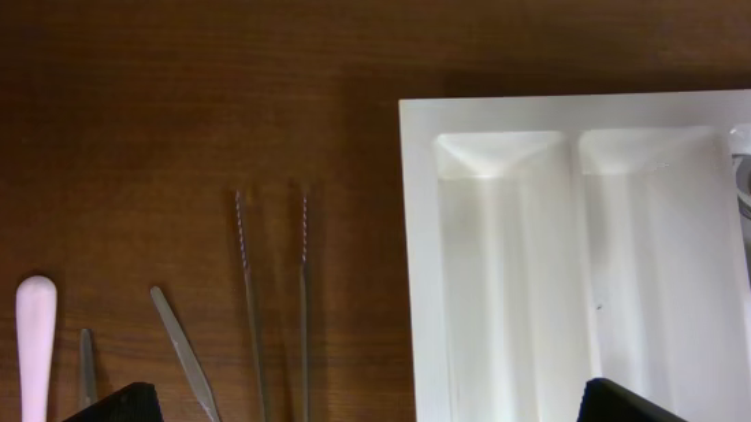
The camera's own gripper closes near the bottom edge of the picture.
Compute the distance from the fingertips to the thin utensil at (240, 210).
A. 11 cm
B. 21 cm
C. 5 cm
B
